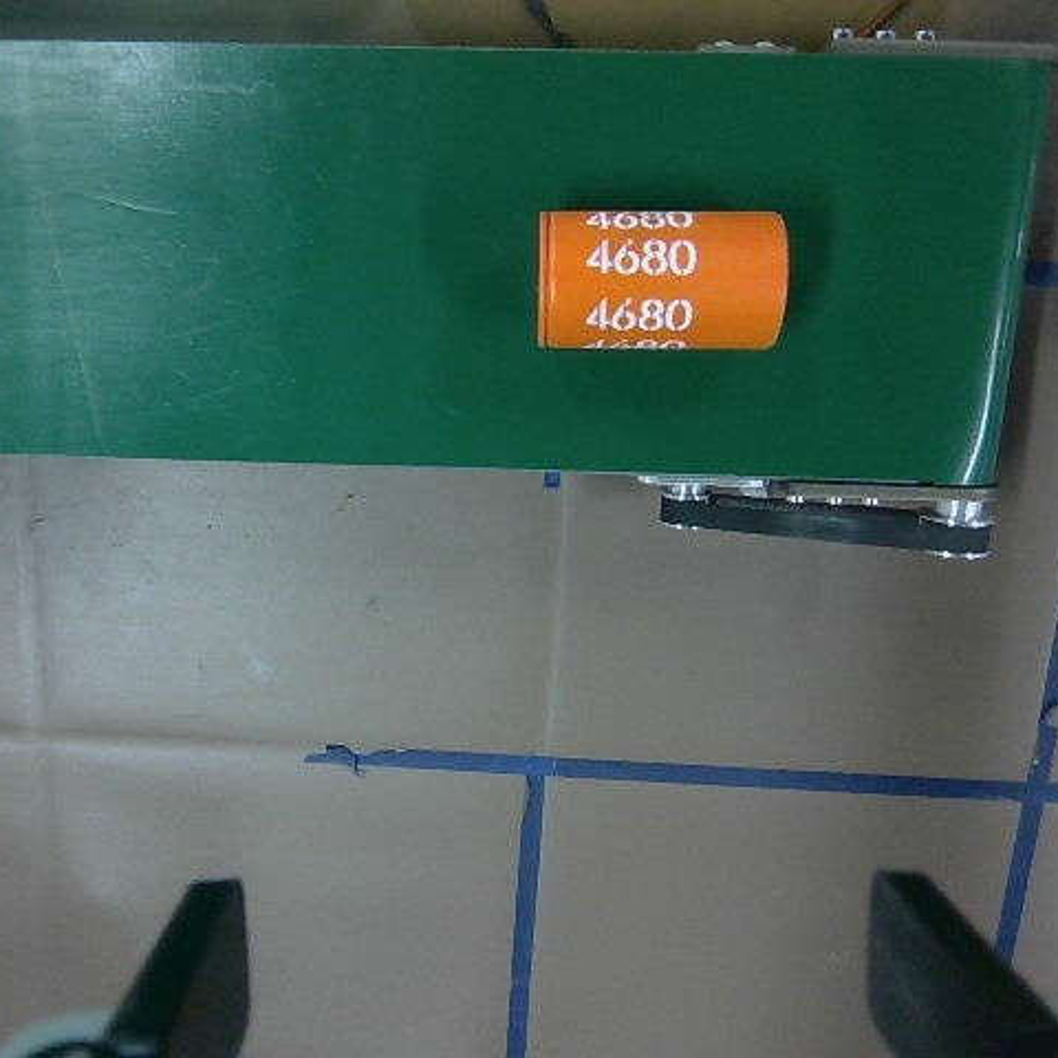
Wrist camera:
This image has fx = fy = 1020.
1. Let me know whether the orange cylinder at (x=631, y=276) exceeds 3 in in width. (yes/no)
No.
2. What's the distance to the orange cylinder at (x=631, y=276) from the camera position?
The orange cylinder at (x=631, y=276) sits about 13.3 in away.
3. Looking at this picture, how long is the orange cylinder at (x=631, y=276)?
3.2 in or so.
